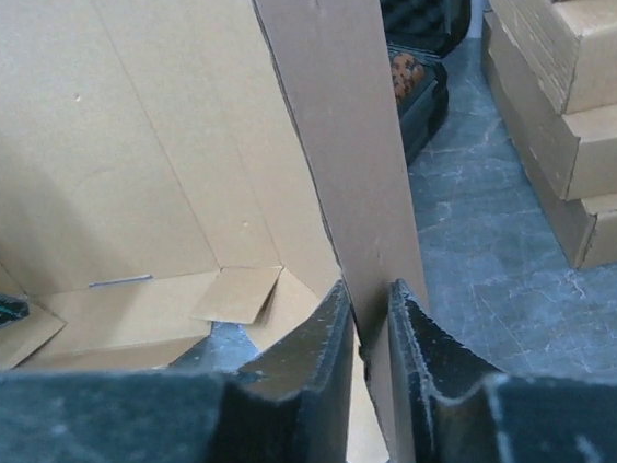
Q: For the slowest grab of the paper box seen at [160, 175], should the gripper parked at the right or left edge of the picture be used?
A: Right
Q: Suppose I mirror this picture across its horizontal axis. Would the paper box seen at [160, 175] then appear on the left or right?
A: Left
